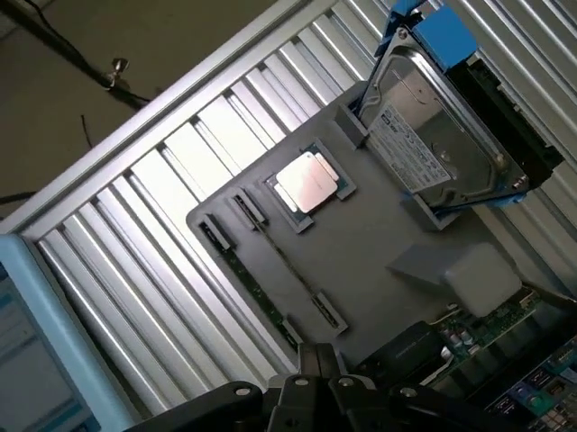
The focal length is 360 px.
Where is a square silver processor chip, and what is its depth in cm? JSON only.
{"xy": [307, 180], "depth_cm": 30.0}
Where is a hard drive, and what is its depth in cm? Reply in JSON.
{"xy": [429, 134], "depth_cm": 20.2}
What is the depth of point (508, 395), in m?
0.285
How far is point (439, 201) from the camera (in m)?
0.253
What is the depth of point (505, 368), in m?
0.293
